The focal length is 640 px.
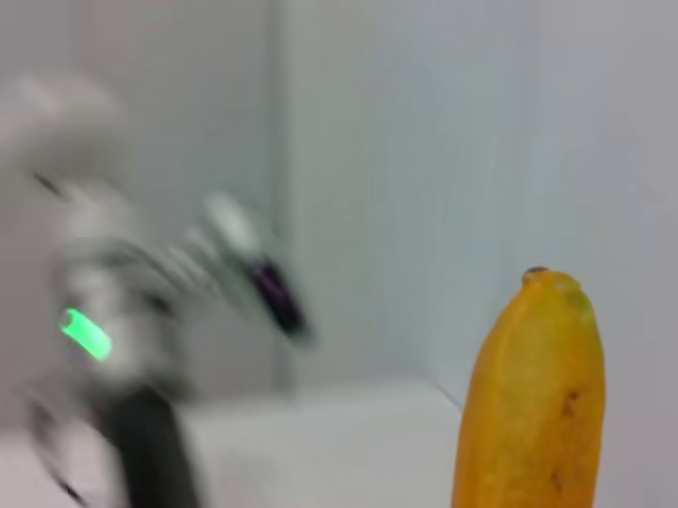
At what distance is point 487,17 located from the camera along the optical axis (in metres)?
0.66

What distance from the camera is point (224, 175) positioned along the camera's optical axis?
1175 millimetres

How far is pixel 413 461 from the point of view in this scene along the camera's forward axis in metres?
0.75

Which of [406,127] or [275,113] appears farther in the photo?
[275,113]

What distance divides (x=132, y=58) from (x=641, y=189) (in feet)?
2.79

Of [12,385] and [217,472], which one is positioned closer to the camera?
[217,472]

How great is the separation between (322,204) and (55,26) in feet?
1.70

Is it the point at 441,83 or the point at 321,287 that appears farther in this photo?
the point at 321,287

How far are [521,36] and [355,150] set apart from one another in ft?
1.46

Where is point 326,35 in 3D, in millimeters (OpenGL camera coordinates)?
(-32, 373, -1086)

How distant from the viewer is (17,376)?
1.15 metres

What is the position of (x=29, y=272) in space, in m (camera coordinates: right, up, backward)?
(-0.540, -0.028, -1.104)

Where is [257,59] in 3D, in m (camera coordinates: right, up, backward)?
(-0.153, 0.342, -1.119)

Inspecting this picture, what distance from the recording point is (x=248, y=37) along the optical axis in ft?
3.61

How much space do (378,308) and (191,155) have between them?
43.8cm

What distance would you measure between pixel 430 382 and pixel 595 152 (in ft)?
1.42

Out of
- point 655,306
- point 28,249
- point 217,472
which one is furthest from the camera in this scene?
point 28,249

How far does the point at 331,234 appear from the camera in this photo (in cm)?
118.0

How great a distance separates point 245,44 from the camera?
1.10 m

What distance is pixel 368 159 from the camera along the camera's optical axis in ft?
3.23

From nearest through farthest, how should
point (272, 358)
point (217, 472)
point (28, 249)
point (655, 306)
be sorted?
1. point (655, 306)
2. point (217, 472)
3. point (28, 249)
4. point (272, 358)

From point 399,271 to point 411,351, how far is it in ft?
0.39

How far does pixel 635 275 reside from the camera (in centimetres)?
52.6
